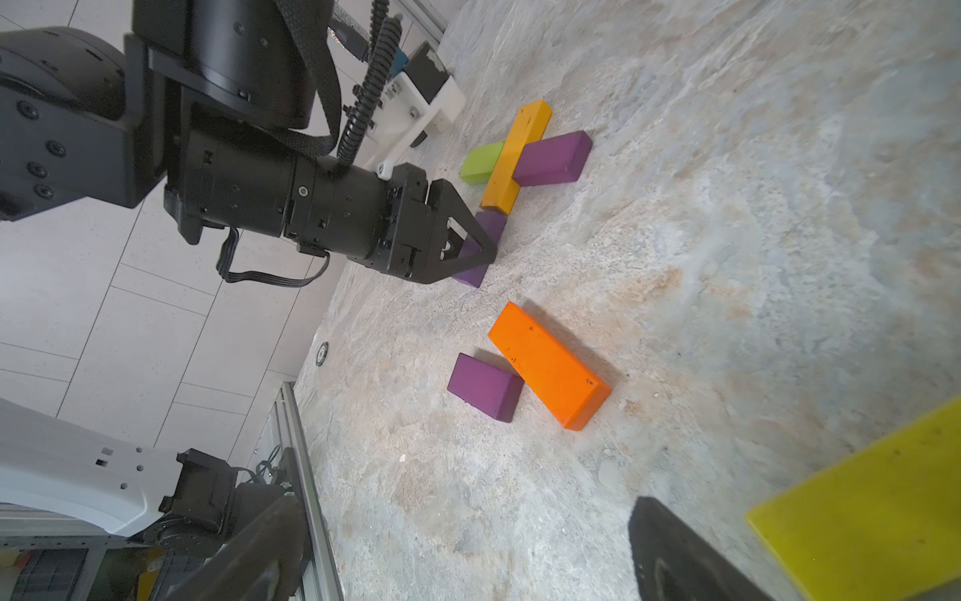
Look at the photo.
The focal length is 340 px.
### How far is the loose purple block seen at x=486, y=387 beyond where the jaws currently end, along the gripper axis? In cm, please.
12.4 cm along the approach axis.

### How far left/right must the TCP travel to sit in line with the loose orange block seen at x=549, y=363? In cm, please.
That's 4.7 cm right.

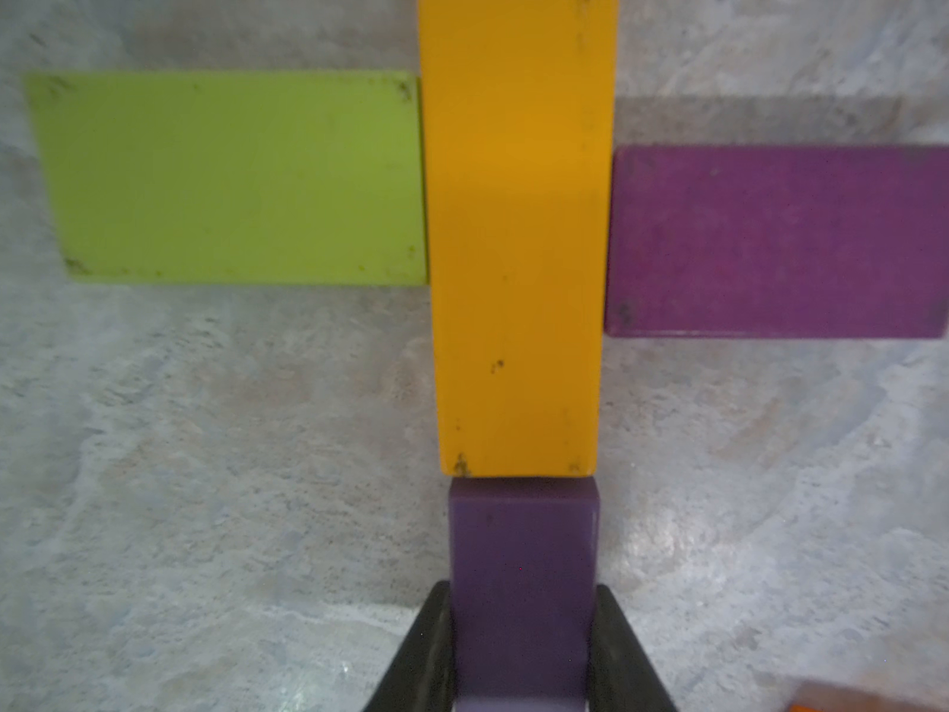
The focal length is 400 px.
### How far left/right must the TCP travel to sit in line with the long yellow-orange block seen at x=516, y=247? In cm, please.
That's 0.2 cm left.

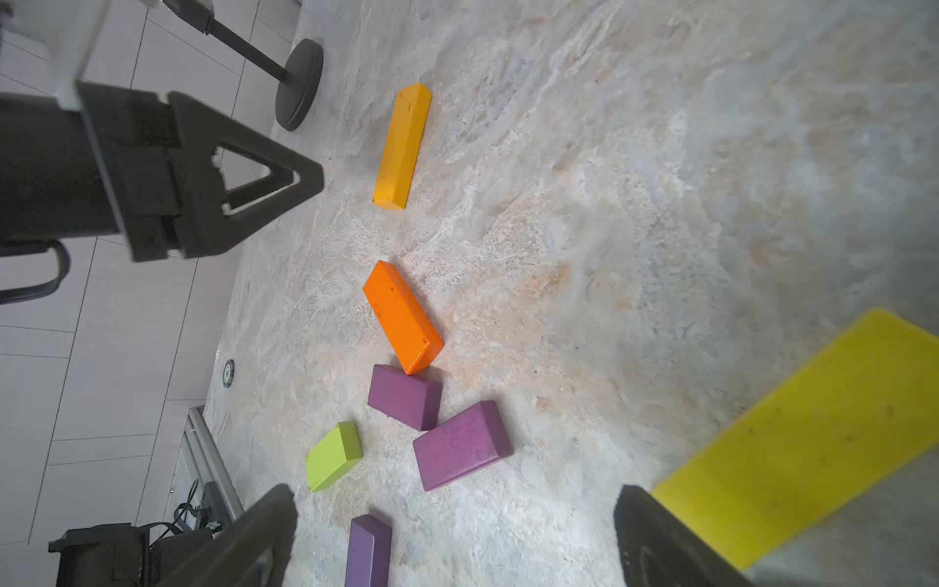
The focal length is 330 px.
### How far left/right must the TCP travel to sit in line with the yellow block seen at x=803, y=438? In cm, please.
That's 10.6 cm right.

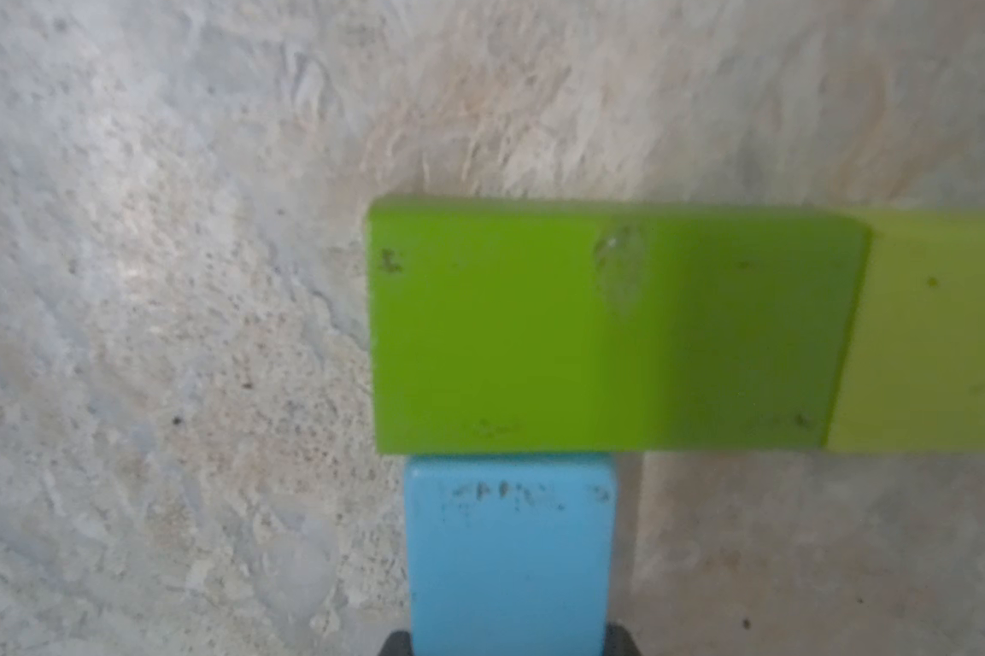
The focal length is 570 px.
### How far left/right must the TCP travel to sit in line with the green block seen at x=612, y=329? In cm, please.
That's 1.3 cm right.

